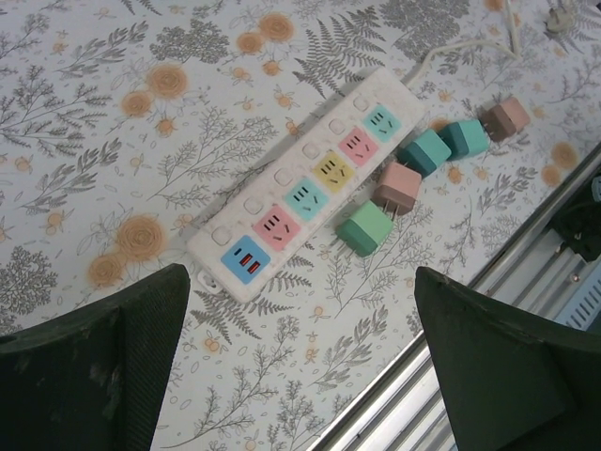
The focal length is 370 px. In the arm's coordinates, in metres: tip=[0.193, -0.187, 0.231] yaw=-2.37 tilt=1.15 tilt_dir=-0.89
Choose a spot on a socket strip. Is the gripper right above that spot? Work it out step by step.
Socket strip: at (247, 241)
Spot straight below the gripper: (255, 304)
Offset right in the image: about -0.012 m
Offset up in the image: about 0.055 m
Image right, in the arm's axes = (cos(yaw), sin(yaw)) = (cos(-2.37), sin(-2.37)) = (-0.717, -0.697)
Image up, in the arm's axes = (-sin(yaw), cos(yaw)) = (0.697, -0.717)
Move = offset right * image right + offset up * image up = -0.012 * (-0.717, -0.697) + 0.055 * (0.697, -0.717) = (0.047, -0.031) m
Goal = tip + move = (0.193, -0.187) + (0.047, -0.031) = (0.240, -0.218) m
Length of the move = sqrt(0.047^2 + (-0.031)^2) = 0.056 m
Lined up (within 0.02 m)? 0.056 >= 0.02, so no
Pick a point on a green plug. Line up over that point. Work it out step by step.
Green plug: at (368, 227)
Spot straight below the gripper: (255, 304)
Offset right in the image: about 0.109 m
Offset up in the image: about 0.077 m
Image right, in the arm's axes = (cos(yaw), sin(yaw)) = (cos(-2.37), sin(-2.37)) = (-0.717, -0.697)
Image up, in the arm's axes = (-sin(yaw), cos(yaw)) = (0.697, -0.717)
Move = offset right * image right + offset up * image up = 0.109 * (-0.717, -0.697) + 0.077 * (0.697, -0.717) = (-0.024, -0.131) m
Goal = tip + move = (0.193, -0.187) + (-0.024, -0.131) = (0.169, -0.318) m
Length of the move = sqrt((-0.024)^2 + (-0.131)^2) = 0.133 m
Lined up before moving (within 0.02 m)? 0.133 >= 0.02, so no
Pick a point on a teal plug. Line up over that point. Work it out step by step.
Teal plug: at (466, 138)
Spot straight below the gripper: (255, 304)
Offset right in the image: about 0.234 m
Offset up in the image: about 0.191 m
Image right, in the arm's axes = (cos(yaw), sin(yaw)) = (cos(-2.37), sin(-2.37)) = (-0.717, -0.697)
Image up, in the arm's axes = (-sin(yaw), cos(yaw)) = (0.697, -0.717)
Move = offset right * image right + offset up * image up = 0.234 * (-0.717, -0.697) + 0.191 * (0.697, -0.717) = (-0.035, -0.300) m
Goal = tip + move = (0.193, -0.187) + (-0.035, -0.300) = (0.158, -0.487) m
Length of the move = sqrt((-0.035)^2 + (-0.300)^2) = 0.302 m
Lined up before moving (within 0.02 m)? 0.302 >= 0.02, so no
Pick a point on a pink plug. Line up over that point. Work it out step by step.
Pink plug: at (397, 188)
Spot straight below the gripper: (255, 304)
Offset right in the image: about 0.143 m
Offset up in the image: about 0.122 m
Image right, in the arm's axes = (cos(yaw), sin(yaw)) = (cos(-2.37), sin(-2.37)) = (-0.717, -0.697)
Image up, in the arm's axes = (-sin(yaw), cos(yaw)) = (0.697, -0.717)
Move = offset right * image right + offset up * image up = 0.143 * (-0.717, -0.697) + 0.122 * (0.697, -0.717) = (-0.017, -0.187) m
Goal = tip + move = (0.193, -0.187) + (-0.017, -0.187) = (0.176, -0.374) m
Length of the move = sqrt((-0.017)^2 + (-0.187)^2) = 0.188 m
Lined up before moving (within 0.02 m)? 0.188 >= 0.02, so no
